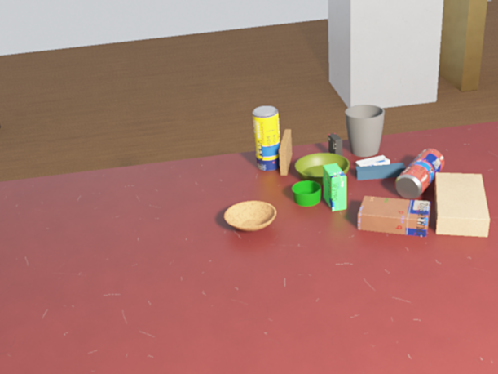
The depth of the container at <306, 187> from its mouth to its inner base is 0.022 m.
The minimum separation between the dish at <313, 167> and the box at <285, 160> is 0.019 m.
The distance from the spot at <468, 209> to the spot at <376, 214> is 0.157 m.
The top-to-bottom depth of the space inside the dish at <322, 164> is 0.023 m.
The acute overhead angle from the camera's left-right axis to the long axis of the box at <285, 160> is 80°.
